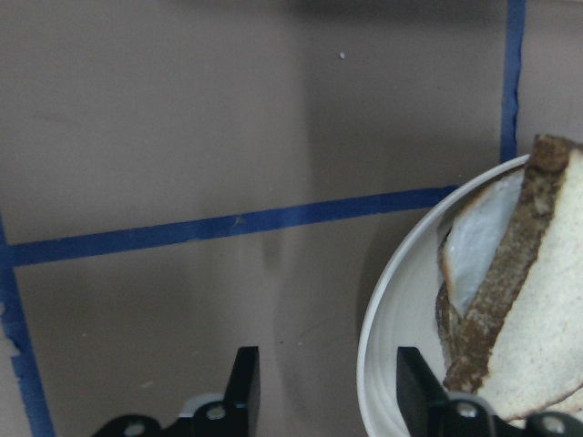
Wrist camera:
Q1. The bread near [515, 350]: left or right of the hand?
A1. right

Q2. Approach-axis distance from fingertips to the bread near [515, 350], please. In m, please. Leave out the unit.
A2. 0.021

